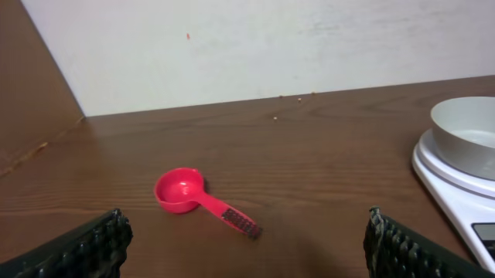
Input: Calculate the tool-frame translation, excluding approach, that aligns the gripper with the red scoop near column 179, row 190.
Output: 9.8 cm to the left, 14.9 cm down
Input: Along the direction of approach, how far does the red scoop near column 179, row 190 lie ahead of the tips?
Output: ~21.6 cm
